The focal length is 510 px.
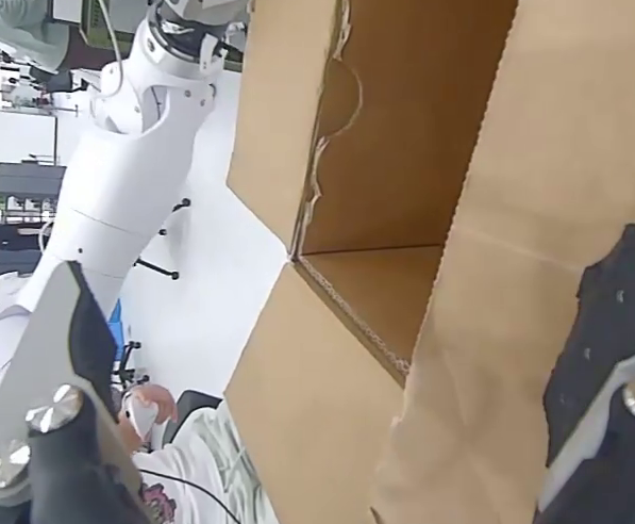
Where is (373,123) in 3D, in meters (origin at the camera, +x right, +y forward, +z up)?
(0.035, 0.337, 0.094)

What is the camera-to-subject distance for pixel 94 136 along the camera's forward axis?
1.605ft

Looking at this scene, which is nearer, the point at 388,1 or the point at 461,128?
the point at 388,1

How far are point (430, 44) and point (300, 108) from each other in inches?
3.82

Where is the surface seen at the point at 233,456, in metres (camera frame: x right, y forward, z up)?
(-0.164, 0.972, -0.361)

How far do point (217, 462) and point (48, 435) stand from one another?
96.8 cm

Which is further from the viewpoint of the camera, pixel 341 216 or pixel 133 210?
pixel 133 210

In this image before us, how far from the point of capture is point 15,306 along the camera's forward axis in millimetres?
458

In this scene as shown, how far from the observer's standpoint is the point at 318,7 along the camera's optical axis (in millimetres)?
303

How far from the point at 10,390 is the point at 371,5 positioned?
0.283 metres

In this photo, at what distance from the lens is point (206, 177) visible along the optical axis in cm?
291.4

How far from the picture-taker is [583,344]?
9.1 centimetres

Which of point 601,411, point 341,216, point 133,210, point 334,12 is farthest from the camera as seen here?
point 133,210

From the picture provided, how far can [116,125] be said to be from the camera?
485mm

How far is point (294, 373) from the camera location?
0.329 metres

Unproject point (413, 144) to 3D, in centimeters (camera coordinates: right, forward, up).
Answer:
(6.5, 36.0, 8.5)

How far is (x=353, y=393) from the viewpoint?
0.925 ft

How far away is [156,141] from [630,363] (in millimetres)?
471

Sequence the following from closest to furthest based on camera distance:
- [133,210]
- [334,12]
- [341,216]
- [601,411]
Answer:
[601,411]
[334,12]
[341,216]
[133,210]

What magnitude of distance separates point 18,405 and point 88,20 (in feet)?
5.981

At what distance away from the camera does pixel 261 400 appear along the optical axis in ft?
1.158

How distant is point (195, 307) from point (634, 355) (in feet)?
10.378
